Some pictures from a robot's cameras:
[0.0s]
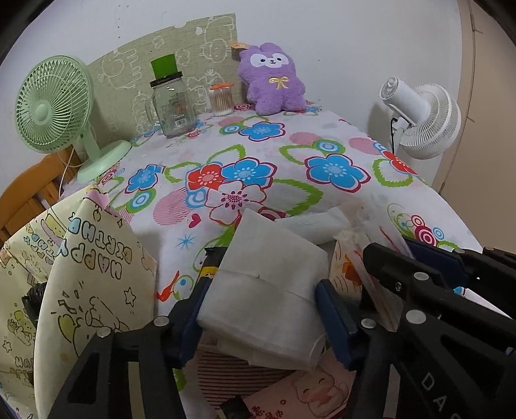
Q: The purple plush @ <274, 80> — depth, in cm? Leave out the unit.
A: 38.8
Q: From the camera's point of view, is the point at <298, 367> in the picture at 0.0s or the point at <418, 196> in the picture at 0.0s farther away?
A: point at <418, 196> in the picture at 0.0s
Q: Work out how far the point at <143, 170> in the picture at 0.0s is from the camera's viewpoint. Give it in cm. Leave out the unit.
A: 31.5
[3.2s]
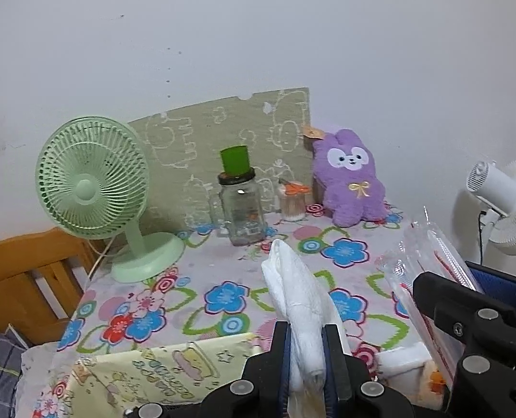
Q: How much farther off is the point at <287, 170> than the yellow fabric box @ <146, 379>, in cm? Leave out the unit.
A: 44.4
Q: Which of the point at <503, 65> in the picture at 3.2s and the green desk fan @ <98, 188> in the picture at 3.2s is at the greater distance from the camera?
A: point at <503, 65> in the picture at 3.2s
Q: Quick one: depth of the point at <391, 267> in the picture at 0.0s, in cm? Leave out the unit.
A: 8.3
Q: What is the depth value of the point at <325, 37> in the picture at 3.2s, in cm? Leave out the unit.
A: 57.0
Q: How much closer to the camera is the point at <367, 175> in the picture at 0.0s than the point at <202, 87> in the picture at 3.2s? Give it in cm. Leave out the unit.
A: 36.5
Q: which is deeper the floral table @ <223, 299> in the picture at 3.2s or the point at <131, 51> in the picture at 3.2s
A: point at <131, 51> in the picture at 3.2s
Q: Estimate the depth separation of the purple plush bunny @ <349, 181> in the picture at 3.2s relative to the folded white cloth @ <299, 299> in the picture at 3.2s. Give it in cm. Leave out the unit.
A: 44.6
